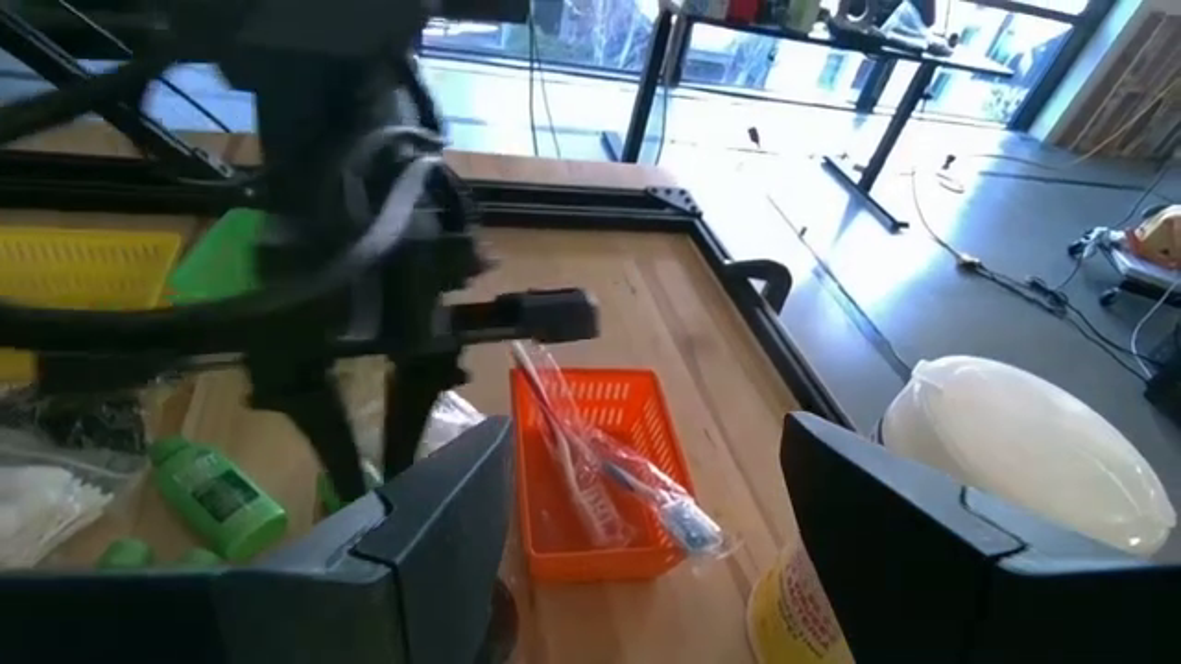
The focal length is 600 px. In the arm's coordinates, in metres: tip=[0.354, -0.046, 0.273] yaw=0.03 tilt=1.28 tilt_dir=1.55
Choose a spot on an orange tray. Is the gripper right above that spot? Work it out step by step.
Orange tray: pixel (591, 443)
Going straight down, the gripper lands: below the picture
Offset right in the picture ≈ 0.023 m
Offset up in the picture ≈ 0.209 m
Picture right, in the arm's axes = (cos(yaw), sin(yaw)) = (cos(0.03), sin(0.03)) = (1.000, 0.030)
Picture up, in the arm's axes = (-sin(yaw), cos(yaw)) = (-0.030, 1.000)
Move = offset right · picture right + offset up · picture up = 0.023 · (1.000, 0.030) + 0.209 · (-0.030, 1.000) = (0.017, 0.210) m
New position = tip + move = (0.354, -0.046) + (0.017, 0.210) = (0.371, 0.164) m
Length of the move = √(0.017² + 0.210²) = 0.211 m
Lined up (within 0.02 m)? 0.211 ≥ 0.02, so no
